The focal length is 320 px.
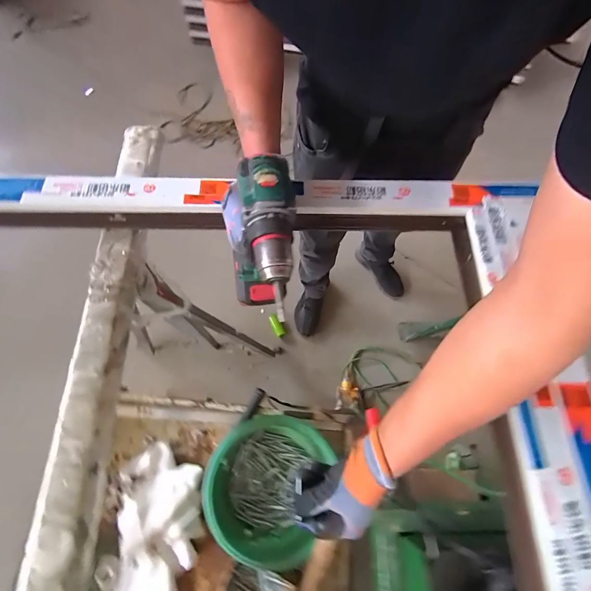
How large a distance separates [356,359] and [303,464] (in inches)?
28.11

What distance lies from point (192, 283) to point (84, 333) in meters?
0.615

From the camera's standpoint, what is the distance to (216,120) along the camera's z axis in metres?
1.723

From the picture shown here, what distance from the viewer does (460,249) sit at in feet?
1.681

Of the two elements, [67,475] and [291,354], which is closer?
[67,475]

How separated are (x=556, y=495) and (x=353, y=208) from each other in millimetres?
422

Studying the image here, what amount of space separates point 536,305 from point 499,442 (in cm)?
26.1

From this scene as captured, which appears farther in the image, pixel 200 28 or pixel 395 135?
pixel 200 28

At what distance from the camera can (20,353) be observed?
56.68 inches

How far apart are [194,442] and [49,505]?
264 millimetres

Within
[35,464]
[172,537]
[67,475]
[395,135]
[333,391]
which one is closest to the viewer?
[67,475]

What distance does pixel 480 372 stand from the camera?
10.99 inches

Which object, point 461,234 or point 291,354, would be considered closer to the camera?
point 461,234

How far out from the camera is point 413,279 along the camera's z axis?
1395mm

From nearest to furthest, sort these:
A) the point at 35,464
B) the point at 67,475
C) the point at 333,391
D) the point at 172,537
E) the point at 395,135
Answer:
the point at 67,475 < the point at 395,135 < the point at 172,537 < the point at 333,391 < the point at 35,464

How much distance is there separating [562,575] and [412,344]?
0.947 m

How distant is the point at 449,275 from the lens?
4.213 feet

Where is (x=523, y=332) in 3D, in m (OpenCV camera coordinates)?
(0.181, 0.030, 0.254)

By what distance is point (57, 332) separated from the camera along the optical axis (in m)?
1.618

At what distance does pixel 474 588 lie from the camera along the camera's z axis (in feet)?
1.528

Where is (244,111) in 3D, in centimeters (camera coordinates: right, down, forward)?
(-6.8, -24.3, 42.0)

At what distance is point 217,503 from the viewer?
21.29 inches

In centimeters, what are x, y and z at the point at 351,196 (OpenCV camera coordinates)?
(8.3, -14.7, 47.4)
